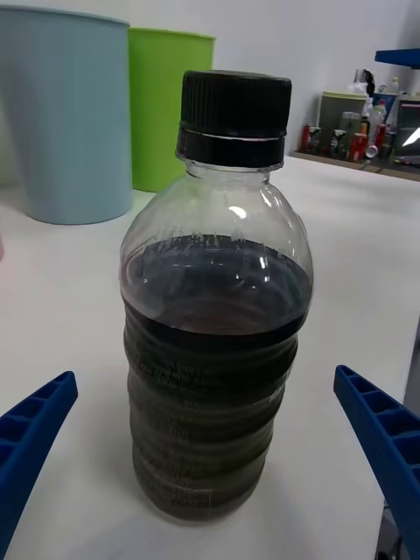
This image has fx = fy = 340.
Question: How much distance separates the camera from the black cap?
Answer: approx. 3.3 inches

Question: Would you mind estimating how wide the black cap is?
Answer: approx. 1.1 inches

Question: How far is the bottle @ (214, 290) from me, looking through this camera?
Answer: approx. 3.8 inches

